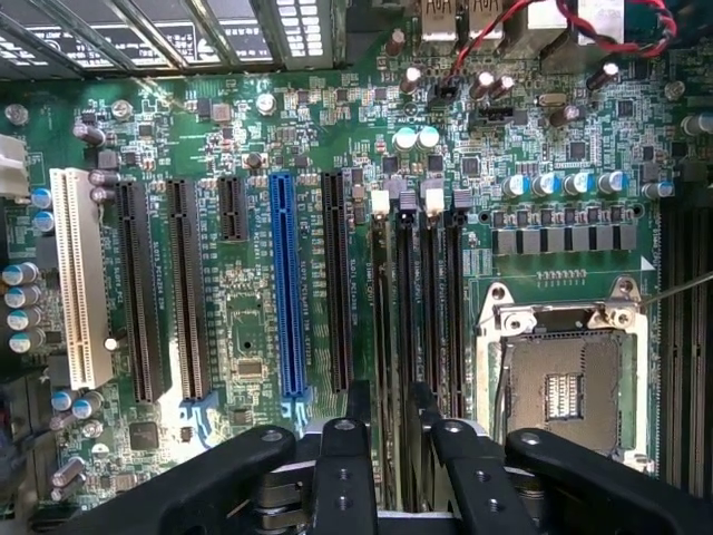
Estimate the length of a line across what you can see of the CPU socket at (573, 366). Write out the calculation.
True span ≈ 7.8 cm
Edges: (475, 366), (648, 366)
Span in the image = 648 − 475 = 173 px
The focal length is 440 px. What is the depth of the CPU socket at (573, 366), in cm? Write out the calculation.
Distance = focal length × true span ÷ span in the image = 440 × 7.8 ÷ 173 = 19.8 cm
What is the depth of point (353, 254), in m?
0.19
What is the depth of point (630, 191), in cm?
18.6
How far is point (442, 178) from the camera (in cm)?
18.0
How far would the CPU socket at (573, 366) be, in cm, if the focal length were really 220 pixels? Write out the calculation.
Distance = focal length × true span ÷ span in the image = 220 × 7.8 ÷ 173 = 9.9 cm
